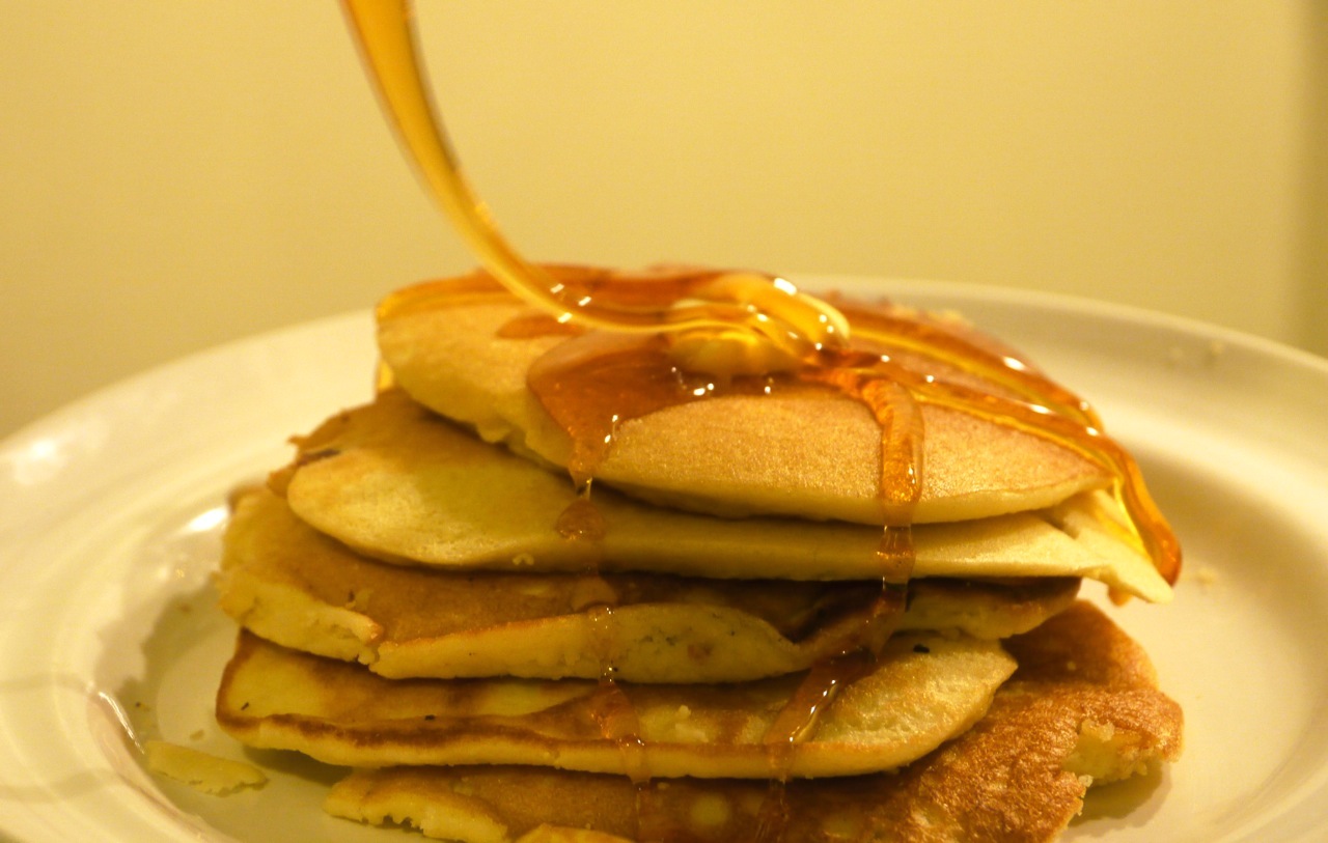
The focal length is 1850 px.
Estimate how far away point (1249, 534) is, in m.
0.270
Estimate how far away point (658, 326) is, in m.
0.243
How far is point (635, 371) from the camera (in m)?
0.235
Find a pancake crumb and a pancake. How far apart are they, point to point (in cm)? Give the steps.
Pancake crumb: pixel (200, 768), depth ~ 22.3 cm
Pancake: pixel (520, 510), depth ~ 22.4 cm
Offset in the image plane ~ 5.0 cm
Depth offset = 22.4 - 22.3 = 0.1 cm
Straight-line distance = sqrt(offset in the image plane**2 + depth offset**2) = sqrt(5.0**2 + 0.1**2) = 5.0 cm
